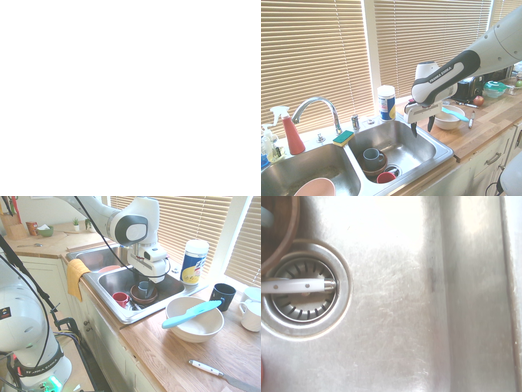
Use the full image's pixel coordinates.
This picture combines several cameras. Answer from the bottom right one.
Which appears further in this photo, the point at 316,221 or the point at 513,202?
the point at 316,221

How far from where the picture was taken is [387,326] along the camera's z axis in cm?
39.7

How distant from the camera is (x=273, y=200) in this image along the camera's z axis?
38.6cm

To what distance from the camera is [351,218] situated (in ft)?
1.31

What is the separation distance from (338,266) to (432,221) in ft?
0.39

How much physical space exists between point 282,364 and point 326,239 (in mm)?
152

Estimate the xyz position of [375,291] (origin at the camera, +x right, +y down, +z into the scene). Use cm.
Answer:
(-1.9, -0.3, 39.8)

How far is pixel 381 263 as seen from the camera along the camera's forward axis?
1.306ft

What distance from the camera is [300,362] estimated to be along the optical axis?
39.5 centimetres

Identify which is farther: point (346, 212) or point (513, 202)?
point (346, 212)

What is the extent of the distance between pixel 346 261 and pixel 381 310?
70 mm

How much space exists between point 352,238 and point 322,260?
44 millimetres

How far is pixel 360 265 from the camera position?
1.304ft

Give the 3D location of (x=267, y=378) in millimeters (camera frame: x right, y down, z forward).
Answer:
(-140, 95, 396)

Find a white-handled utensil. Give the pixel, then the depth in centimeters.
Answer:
(296, 285), 39.2 centimeters

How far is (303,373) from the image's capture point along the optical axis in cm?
39.5

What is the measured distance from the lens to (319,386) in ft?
1.29
